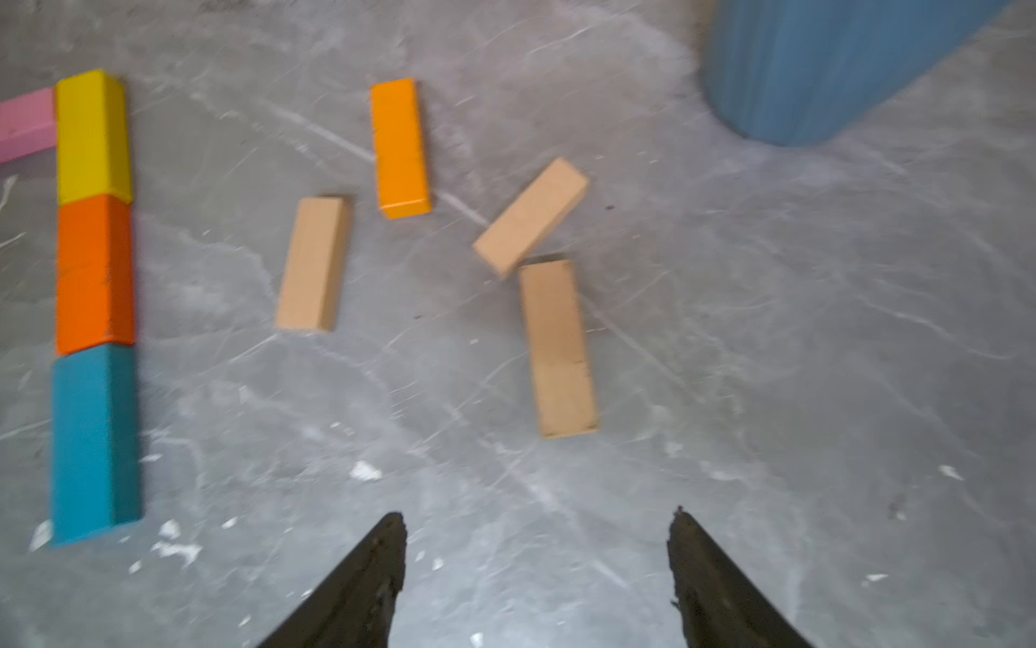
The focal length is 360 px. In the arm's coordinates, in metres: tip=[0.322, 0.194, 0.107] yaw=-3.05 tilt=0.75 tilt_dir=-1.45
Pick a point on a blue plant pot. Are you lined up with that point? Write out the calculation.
Blue plant pot: at (804, 61)
Spot straight below the gripper: (535, 486)
Error right in the picture ≈ 0.135 m
Error up in the picture ≈ 0.193 m
Picture right, in the arm's axes = (cos(yaw), sin(yaw)) = (cos(-3.05), sin(-3.05)) = (-0.996, -0.091)
Picture up, in the arm's axes = (-sin(yaw), cos(yaw)) = (0.091, -0.996)
Move = error right × picture right + error up × picture up = 0.135 × (-0.996, -0.091) + 0.193 × (0.091, -0.996) = (-0.117, -0.205) m
Goal = tip + move = (0.322, 0.194) + (-0.117, -0.205) = (0.205, -0.011) m
Distance to move = √((-0.117)² + (-0.205)²) = 0.236 m
Lined up (within 0.02 m)? 0.236 ≥ 0.02, so no
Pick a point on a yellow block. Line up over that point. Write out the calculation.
Yellow block: at (404, 198)
Spot straight below the gripper: (535, 486)
Error right in the picture ≈ -0.079 m
Error up in the picture ≈ 0.152 m
Picture right, in the arm's axes = (cos(yaw), sin(yaw)) = (cos(-3.05), sin(-3.05)) = (-0.996, -0.091)
Picture up, in the arm's axes = (-sin(yaw), cos(yaw)) = (0.091, -0.996)
Move = error right × picture right + error up × picture up = -0.079 × (-0.996, -0.091) + 0.152 × (0.091, -0.996) = (0.093, -0.144) m
Goal = tip + move = (0.322, 0.194) + (0.093, -0.144) = (0.415, 0.050) m
Distance to move = √(0.093² + (-0.144)²) = 0.171 m
Lined up before the move (within 0.02 m)? 0.171 ≥ 0.02, so no
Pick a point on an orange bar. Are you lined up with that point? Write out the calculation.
Orange bar: at (106, 275)
Spot straight below the gripper: (535, 486)
Error right in the picture ≈ -0.250 m
Error up in the picture ≈ 0.104 m
Picture right, in the arm's axes = (cos(yaw), sin(yaw)) = (cos(-3.05), sin(-3.05)) = (-0.996, -0.091)
Picture up, in the arm's axes = (-sin(yaw), cos(yaw)) = (0.091, -0.996)
Move = error right × picture right + error up × picture up = -0.250 × (-0.996, -0.091) + 0.104 × (0.091, -0.996) = (0.258, -0.081) m
Goal = tip + move = (0.322, 0.194) + (0.258, -0.081) = (0.580, 0.113) m
Distance to move = √(0.258² + (-0.081)²) = 0.270 m
Lined up (within 0.02 m)? 0.270 ≥ 0.02, so no
